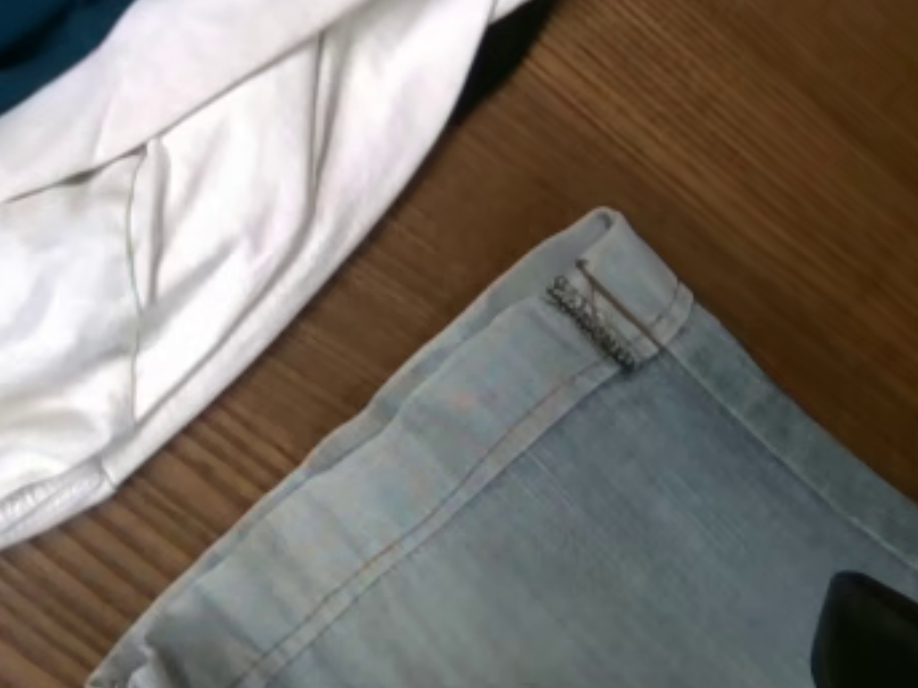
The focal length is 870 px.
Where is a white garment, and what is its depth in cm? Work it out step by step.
Location: (113, 239)
Edge pixels: (37, 94), (264, 343)
Size in pixels = sqrt((264 - 37)^2 + (343 - 94)^2) = 337 px
Physical size: about 8.0 cm
Distance = focal length * physical size / size in pixels = 870 * 8.0 / 337 = 20.7 cm
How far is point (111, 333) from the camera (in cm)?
20.3
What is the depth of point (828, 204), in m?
0.256
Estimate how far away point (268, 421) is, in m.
0.231
